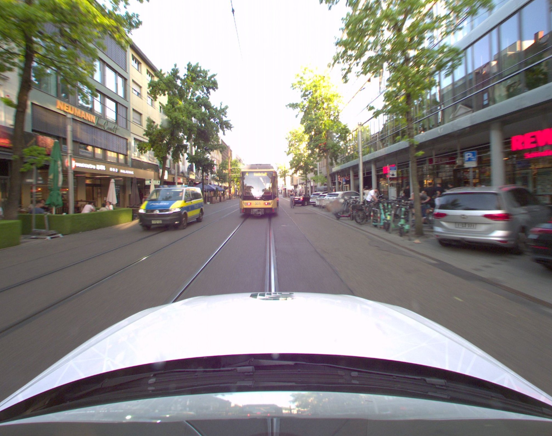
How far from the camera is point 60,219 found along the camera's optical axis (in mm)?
10843

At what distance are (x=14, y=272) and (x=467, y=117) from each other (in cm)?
1615

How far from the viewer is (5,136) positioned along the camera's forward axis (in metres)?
11.2

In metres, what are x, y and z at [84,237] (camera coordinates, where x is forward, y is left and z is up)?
(10.40, 7.55, -0.72)

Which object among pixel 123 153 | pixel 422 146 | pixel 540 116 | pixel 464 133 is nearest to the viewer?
pixel 540 116

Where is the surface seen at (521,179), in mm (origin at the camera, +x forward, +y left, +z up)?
(13359, -12017, 1903)

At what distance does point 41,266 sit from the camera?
6069 millimetres

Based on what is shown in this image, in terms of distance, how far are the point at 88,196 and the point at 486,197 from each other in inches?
1054

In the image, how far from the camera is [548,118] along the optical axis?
9.96 m

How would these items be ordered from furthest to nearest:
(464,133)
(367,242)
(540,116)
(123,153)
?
(123,153)
(464,133)
(540,116)
(367,242)

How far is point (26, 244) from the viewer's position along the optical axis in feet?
30.0

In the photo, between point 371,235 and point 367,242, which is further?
point 371,235

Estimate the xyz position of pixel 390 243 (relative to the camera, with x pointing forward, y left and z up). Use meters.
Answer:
(8.52, -3.53, -0.75)

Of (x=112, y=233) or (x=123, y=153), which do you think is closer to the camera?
(x=112, y=233)

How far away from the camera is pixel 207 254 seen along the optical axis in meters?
7.00

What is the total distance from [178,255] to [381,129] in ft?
74.0

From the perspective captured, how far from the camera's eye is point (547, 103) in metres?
8.55

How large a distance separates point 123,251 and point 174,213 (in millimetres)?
4103

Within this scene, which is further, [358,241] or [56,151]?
[56,151]

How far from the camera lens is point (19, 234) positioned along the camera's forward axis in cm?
891

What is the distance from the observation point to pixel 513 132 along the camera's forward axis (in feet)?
40.3

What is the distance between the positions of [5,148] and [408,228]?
17.5m

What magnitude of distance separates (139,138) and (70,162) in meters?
15.4
